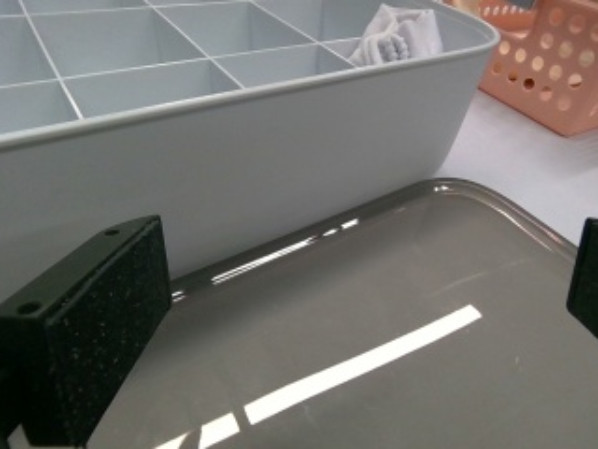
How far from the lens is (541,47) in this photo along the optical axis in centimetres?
27.0

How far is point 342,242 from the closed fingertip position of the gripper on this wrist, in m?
0.073

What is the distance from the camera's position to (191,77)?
0.625ft

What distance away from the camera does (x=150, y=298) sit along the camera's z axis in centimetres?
8.5

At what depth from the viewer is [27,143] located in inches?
3.93

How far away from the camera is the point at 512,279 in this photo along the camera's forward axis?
17.3 cm

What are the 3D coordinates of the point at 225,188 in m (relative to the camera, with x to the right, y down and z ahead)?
(-0.025, -0.013, 0.142)

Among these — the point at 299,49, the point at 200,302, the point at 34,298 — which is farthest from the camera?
the point at 299,49

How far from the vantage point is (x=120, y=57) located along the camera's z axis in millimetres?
243

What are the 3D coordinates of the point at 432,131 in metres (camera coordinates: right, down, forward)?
(0.064, -0.045, 0.191)

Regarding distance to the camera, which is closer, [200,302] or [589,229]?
[589,229]

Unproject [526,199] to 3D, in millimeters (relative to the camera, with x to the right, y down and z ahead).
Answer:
(129, -14, 221)

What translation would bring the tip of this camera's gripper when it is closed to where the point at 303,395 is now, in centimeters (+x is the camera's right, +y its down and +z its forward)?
(-1.6, 5.4, 2.1)

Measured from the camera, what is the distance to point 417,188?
21.3 cm

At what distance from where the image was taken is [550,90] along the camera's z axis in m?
0.280

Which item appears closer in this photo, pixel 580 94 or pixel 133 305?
pixel 133 305

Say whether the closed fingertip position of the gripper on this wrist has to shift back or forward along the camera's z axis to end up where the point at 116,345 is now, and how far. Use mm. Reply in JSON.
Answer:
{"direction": "back", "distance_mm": 37}

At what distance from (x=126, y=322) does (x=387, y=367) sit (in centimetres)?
9.5

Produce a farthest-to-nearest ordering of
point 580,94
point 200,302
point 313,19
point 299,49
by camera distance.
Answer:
point 313,19
point 580,94
point 299,49
point 200,302

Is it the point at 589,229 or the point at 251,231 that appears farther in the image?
the point at 251,231

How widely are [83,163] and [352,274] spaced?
106mm

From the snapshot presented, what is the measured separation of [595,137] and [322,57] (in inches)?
8.46

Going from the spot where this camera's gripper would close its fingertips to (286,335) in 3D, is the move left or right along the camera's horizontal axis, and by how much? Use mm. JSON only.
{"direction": "left", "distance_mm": 22}

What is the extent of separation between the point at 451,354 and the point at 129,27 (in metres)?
0.239

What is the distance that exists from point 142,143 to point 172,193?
0.070 ft

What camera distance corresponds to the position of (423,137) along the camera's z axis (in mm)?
190
